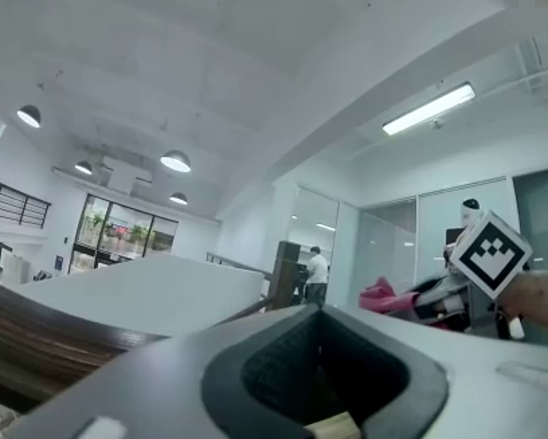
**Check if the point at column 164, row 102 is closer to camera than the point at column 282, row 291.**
No

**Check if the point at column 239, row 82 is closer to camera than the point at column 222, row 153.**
Yes

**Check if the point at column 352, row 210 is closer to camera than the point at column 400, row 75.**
No

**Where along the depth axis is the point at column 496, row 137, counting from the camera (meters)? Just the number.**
1.35

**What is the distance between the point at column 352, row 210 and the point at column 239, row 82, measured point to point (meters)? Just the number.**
2.74

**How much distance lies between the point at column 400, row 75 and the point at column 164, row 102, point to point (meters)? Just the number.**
4.07

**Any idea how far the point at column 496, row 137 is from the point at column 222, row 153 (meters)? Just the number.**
5.08

